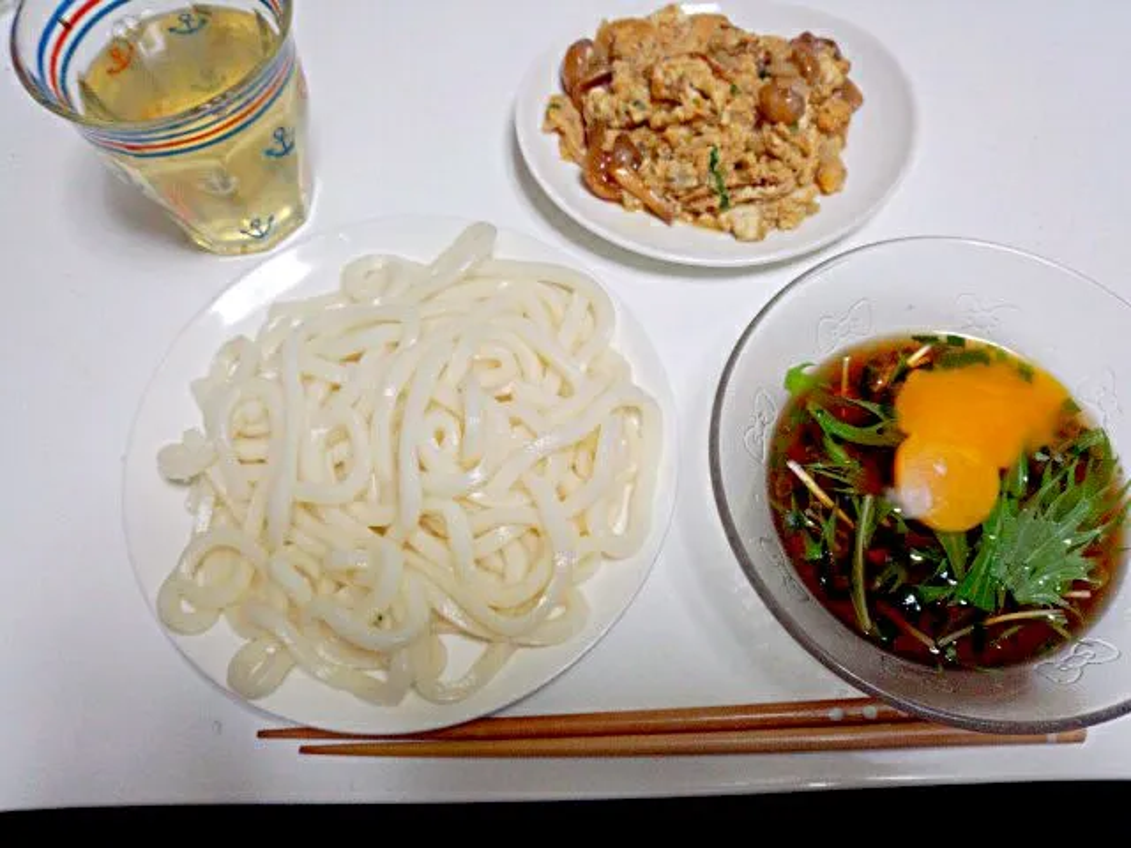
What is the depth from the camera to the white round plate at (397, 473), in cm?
29.6
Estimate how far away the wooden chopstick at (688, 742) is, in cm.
26.0
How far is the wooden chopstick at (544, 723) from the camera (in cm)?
26.4
